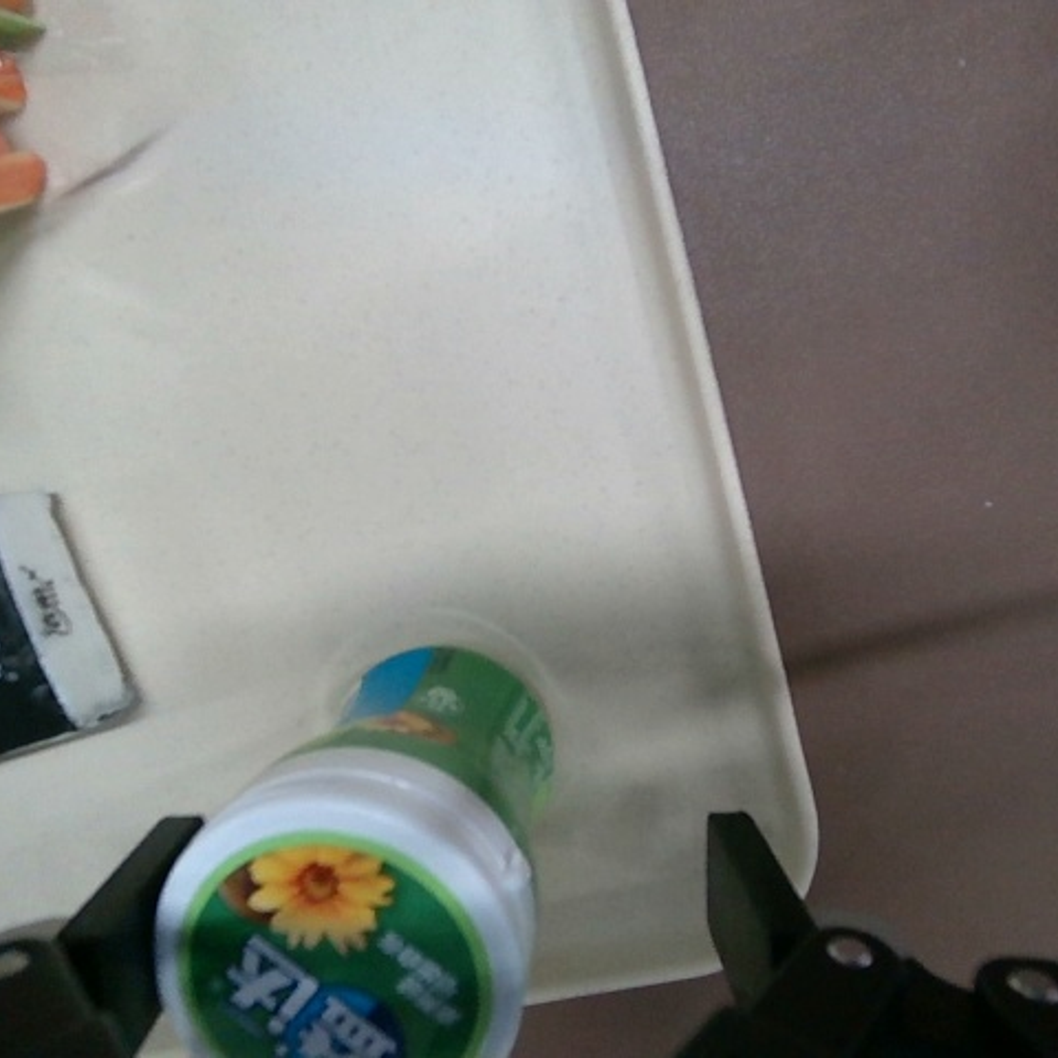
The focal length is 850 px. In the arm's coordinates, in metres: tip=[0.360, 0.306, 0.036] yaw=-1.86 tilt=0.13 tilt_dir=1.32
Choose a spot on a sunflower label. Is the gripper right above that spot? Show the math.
Sunflower label: at (358, 913)
Where the gripper would land: (465, 822)
Error right in the image ≈ -0.006 m
Error up in the image ≈ 0.007 m (as if seen from straight overhead; perspective puts the point's pixel below the landing spot)
Image right, in the arm's axes = (cos(yaw), sin(yaw)) = (cos(-1.86), sin(-1.86)) = (-0.285, -0.958)
Image up, in the arm's axes = (-sin(yaw), cos(yaw)) = (0.958, -0.285)
Move = error right · image right + error up · image up = -0.006 · (-0.285, -0.958) + 0.007 · (0.958, -0.285) = (0.008, 0.004) m
Goal = tip + move = (0.360, 0.306) + (0.008, 0.004) = (0.368, 0.310) m
Distance to move = √(0.008² + 0.004²) = 0.009 m
Lined up (within 0.02 m)? 0.009 < 0.02, so yes
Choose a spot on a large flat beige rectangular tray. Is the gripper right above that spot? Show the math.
Large flat beige rectangular tray: at (358, 331)
Where the gripper would land: (465, 822)
Error right in the image ≈ -0.031 m
Error up in the image ≈ 0.093 m
Image right, in the arm's axes = (cos(yaw), sin(yaw)) = (cos(-1.86), sin(-1.86)) = (-0.285, -0.958)
Image up, in the arm's axes = (-sin(yaw), cos(yaw)) = (0.958, -0.285)
Move = error right · image right + error up · image up = -0.031 · (-0.285, -0.958) + 0.093 · (0.958, -0.285) = (0.098, 0.003) m
Goal = tip + move = (0.360, 0.306) + (0.098, 0.003) = (0.458, 0.309) m
Distance to move = √(0.098² + 0.003²) = 0.098 m
Lined up (within 0.02 m)? 0.098 ≥ 0.02, so no
